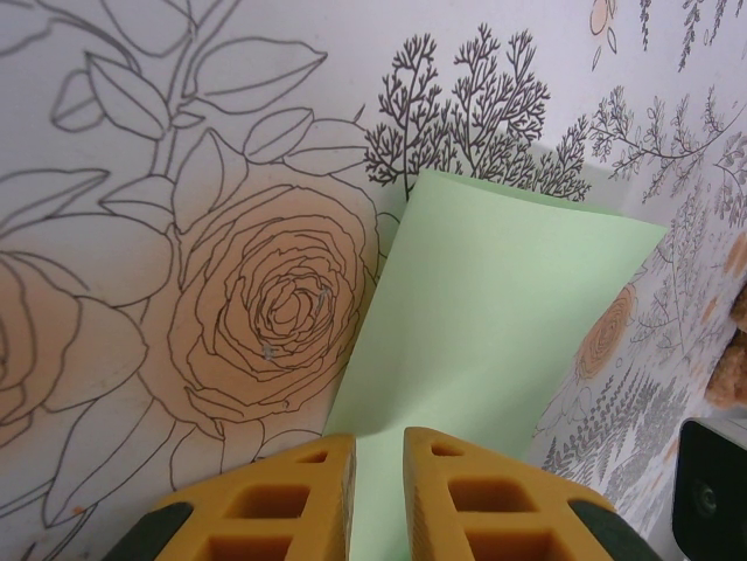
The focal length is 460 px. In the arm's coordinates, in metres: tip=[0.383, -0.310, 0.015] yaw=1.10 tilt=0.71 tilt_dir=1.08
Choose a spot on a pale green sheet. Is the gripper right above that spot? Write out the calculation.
Pale green sheet: at (498, 277)
Spot straight below the gripper: (367, 442)
Gap right in the picture ≈ 0.035 m
Gap up in the picture ≈ 0.028 m
Picture right, in the arm's axes = (cos(yaw), sin(yaw)) = (cos(1.10), sin(1.10)) = (0.454, 0.891)
Picture up, in the arm's axes = (-sin(yaw), cos(yaw)) = (-0.891, 0.454)
Move = gap right × picture right + gap up × picture up = 0.035 × (0.454, 0.891) + 0.028 × (-0.891, 0.454) = (-0.009, 0.044) m
New position = tip + move = (0.383, -0.310) + (-0.009, 0.044) = (0.374, -0.266) m
Distance to move = √((-0.009)² + 0.044²) = 0.045 m
Lined up (within 0.02 m)? 0.045 ≥ 0.02, so no
